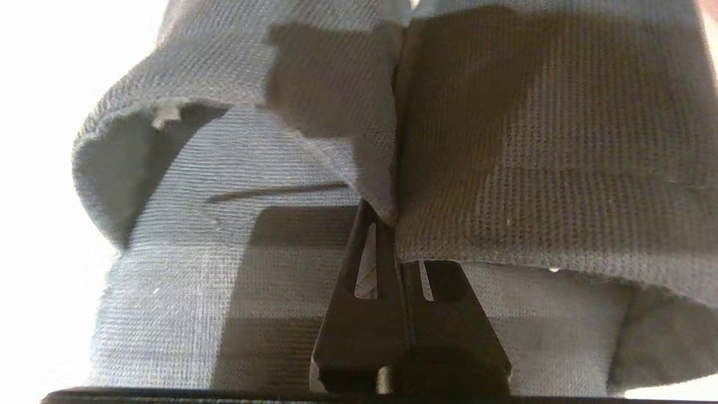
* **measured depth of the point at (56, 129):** 9 inches
